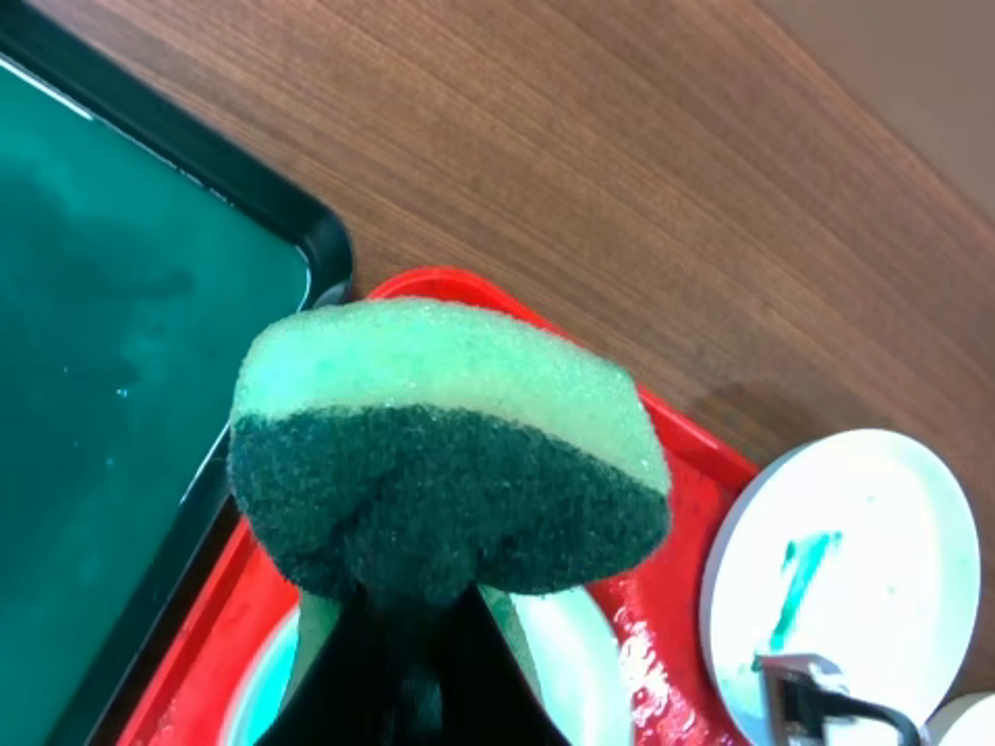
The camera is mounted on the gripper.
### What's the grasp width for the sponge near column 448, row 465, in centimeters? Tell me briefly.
I'd estimate 3.5 cm.

